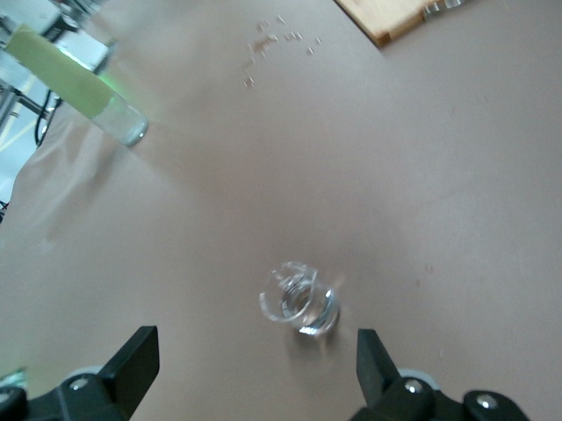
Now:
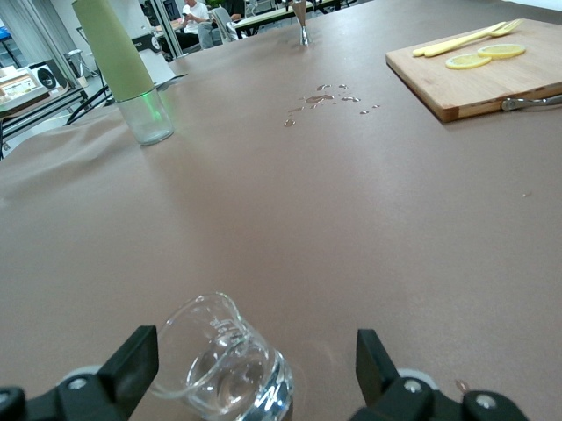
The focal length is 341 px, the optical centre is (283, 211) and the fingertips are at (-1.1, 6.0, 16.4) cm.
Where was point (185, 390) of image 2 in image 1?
[284, 322]
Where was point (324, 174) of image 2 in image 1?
[301, 133]
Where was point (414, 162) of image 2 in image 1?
[367, 101]
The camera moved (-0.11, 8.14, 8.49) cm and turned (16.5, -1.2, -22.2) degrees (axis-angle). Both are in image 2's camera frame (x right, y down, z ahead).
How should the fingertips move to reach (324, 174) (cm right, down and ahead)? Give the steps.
Match in image 1: (301, 133)
Lens distortion: small
Corrected for the turn = (301, 133) rotated by (-16.5, 1.2, 22.2) degrees = (317, 244)
Disparity in y = 244 - 174 = 70 px
Pixels from centre = 244 - 211 = 33 px
Depth = (focal length · move down - pixels from centre · move ahead) / disparity = (341 · 8.14 - 33 · 8.49) / 70 = (2775.74 - 280.17) / 70 = 2495.57 / 70 = 35.7 cm
Right of the camera = (x - centre x) · depth / focal length = (324 - 283) · 35.7 / 341 = 4.3 cm
Down from the camera = (y - centre y) · depth / focal length = (174 - 211) · 35.7 / 341 = -3.9 cm
Offset = (right, down, depth) - fingertips = (4.3, -3.9, 35.7) - (-1.1, 6.0, 16.4) = (5.4, -9.9, 19.3) cm
If I closed now, would that point be between the fingertips? no
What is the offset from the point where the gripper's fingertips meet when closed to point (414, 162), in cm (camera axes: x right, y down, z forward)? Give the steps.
Match in image 1: (367, 101)
Lens distortion: small
Corrected for the turn = (367, 101) rotated by (-16.5, 1.2, 22.2) degrees = (387, 240)
Disparity in y = 240 - 162 = 78 px
Pixels from centre = 240 - 211 = 29 px
Depth = (focal length · move down - pixels from centre · move ahead) / disparity = (341 · 8.14 - 29 · 8.49) / 78 = (2775.74 - 246.21) / 78 = 2529.53 / 78 = 32.4 cm
Right of the camera = (x - centre x) · depth / focal length = (414 - 283) · 32.4 / 341 = 12.4 cm
Down from the camera = (y - centre y) · depth / focal length = (162 - 211) · 32.4 / 341 = -4.7 cm
Offset = (right, down, depth) - fingertips = (12.4, -4.7, 32.4) - (-1.1, 6.0, 16.4) = (13.5, -10.7, 16.0) cm
If I closed now, would that point be between the fingertips? no
